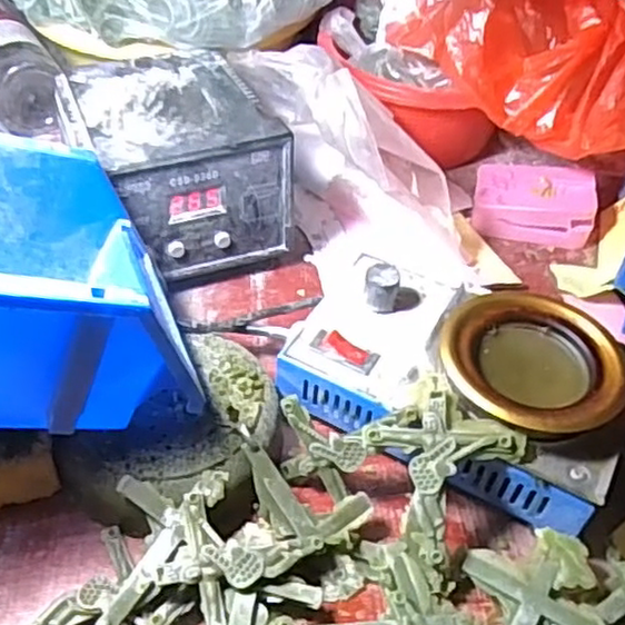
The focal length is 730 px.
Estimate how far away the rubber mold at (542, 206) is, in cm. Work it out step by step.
Endpoints: (473, 196), (597, 212)
Real size ≈ 8.0 cm
Size in pixels = √((597 − 473)² + (212 − 196)²) = 125 px
Distance from the camera = focal length × real size ÷ size in pixels = 730 × 8.0 ÷ 125 = 46.7 cm
